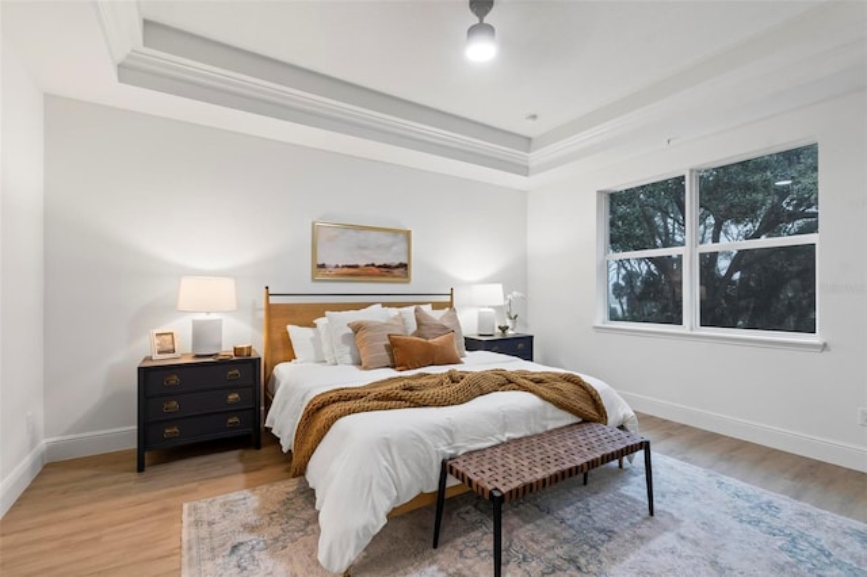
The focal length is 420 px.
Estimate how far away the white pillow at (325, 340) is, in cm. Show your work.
Endpoints: (320, 317), (331, 364)
Actual size ≈ 38.4 cm
Apparent size = √((331 - 320)² + (364 - 317)²) = 48 px
Distance = focal length · actual size / apparent size = 420 · 38.4 / 48 = 336.0 cm
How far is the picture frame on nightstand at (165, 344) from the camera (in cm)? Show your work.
Endpoints: (165, 329), (165, 359)
Actual size ≈ 21.4 cm
Apparent size = 359 - 329 = 30 px
Distance = focal length · actual size / apparent size = 420 · 21.4 / 30 = 299.6 cm
